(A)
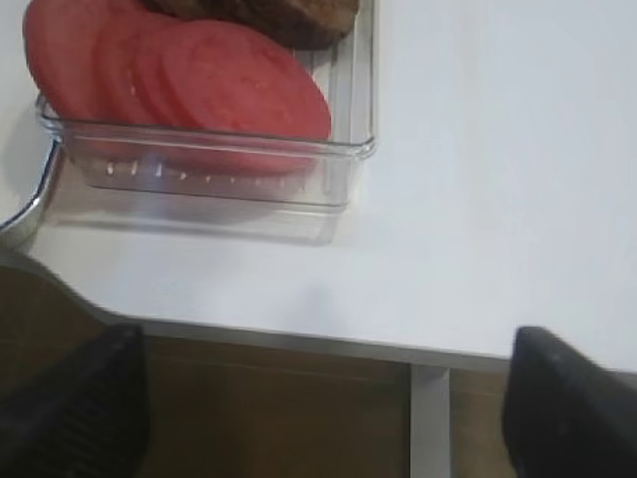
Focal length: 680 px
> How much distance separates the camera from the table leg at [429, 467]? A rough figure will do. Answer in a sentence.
Relative to the camera, the table leg at [429, 467] sits at a depth of 109 centimeters.
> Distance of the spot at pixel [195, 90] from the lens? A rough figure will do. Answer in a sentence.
Along the camera's viewing axis, the spot at pixel [195, 90] is 28 centimeters out.
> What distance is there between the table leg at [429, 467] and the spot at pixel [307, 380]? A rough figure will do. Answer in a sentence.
Taking depth into account, the table leg at [429, 467] and the spot at pixel [307, 380] are 24 centimeters apart.
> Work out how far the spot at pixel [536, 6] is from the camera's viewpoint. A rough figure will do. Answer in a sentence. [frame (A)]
The spot at pixel [536, 6] is at a depth of 39 centimeters.
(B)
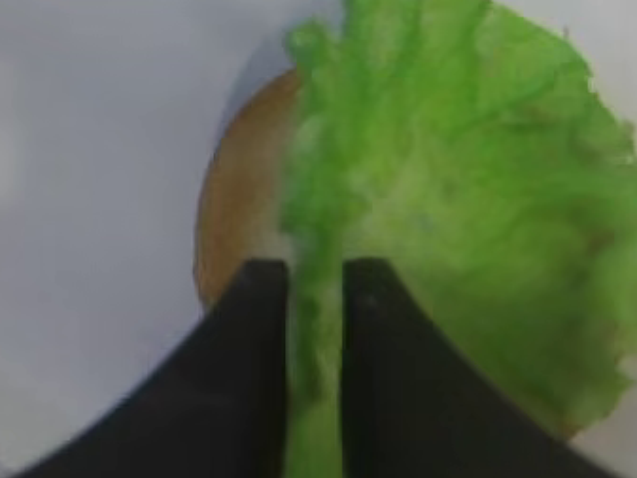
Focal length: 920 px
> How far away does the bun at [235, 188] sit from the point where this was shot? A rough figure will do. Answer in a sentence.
From the viewpoint of this photo, the bun at [235, 188] is 20 centimeters away.
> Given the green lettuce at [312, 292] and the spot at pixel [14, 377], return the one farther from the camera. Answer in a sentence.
Out of the green lettuce at [312, 292] and the spot at pixel [14, 377], the one further from the camera is the spot at pixel [14, 377].
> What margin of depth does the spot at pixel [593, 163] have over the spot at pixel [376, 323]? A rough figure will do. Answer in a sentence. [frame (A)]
The spot at pixel [593, 163] is farther from the camera than the spot at pixel [376, 323] by 5 centimeters.
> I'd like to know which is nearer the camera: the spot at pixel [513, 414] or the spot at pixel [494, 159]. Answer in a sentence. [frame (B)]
Of the spot at pixel [513, 414] and the spot at pixel [494, 159], the one in front from the camera's view is the spot at pixel [513, 414].
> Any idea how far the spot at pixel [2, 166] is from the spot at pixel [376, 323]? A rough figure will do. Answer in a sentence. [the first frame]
The vector from the spot at pixel [2, 166] to the spot at pixel [376, 323] has a length of 18 centimeters.
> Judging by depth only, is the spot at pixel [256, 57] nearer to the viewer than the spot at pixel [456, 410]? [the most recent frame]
no
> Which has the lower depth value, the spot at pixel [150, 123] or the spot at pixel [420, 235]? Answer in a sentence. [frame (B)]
From the camera's viewpoint, the closer of the spot at pixel [150, 123] and the spot at pixel [420, 235] is the spot at pixel [420, 235].
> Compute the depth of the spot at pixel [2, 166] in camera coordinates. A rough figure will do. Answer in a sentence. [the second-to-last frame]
Looking through the camera, the spot at pixel [2, 166] is about 31 centimeters away.
